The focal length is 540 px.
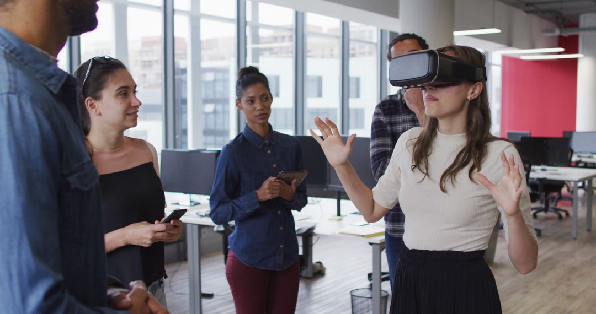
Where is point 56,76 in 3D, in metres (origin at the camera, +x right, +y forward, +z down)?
(-0.40, 0.89, -0.13)

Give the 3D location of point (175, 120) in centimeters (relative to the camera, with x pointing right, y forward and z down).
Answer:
(-131, 581, -39)

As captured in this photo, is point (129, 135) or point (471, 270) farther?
point (129, 135)

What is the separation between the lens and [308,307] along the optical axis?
4.36 metres

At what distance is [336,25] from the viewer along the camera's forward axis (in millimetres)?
8047

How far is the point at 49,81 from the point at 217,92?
5409 millimetres

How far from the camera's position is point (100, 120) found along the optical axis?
1.93 metres

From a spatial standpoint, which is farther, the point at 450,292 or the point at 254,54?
the point at 254,54

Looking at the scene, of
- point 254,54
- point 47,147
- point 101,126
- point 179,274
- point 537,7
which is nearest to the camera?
point 47,147

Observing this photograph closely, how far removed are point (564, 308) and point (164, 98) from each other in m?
4.21

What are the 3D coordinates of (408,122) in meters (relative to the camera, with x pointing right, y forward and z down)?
(0.52, 2.54, -0.17)

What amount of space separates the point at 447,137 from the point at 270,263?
43.7 inches

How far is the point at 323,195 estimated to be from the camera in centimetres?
584

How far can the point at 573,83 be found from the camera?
1369cm

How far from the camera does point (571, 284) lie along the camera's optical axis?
191 inches

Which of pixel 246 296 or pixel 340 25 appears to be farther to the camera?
pixel 340 25

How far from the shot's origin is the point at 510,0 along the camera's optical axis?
1116 cm

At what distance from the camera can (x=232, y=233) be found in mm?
2646

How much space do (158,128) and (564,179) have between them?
4.81m

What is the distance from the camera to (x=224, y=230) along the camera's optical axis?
380 cm

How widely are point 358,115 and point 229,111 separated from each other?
2.98m

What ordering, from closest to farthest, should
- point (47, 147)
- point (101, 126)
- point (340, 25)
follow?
point (47, 147)
point (101, 126)
point (340, 25)

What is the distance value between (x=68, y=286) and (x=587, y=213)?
7.47 meters
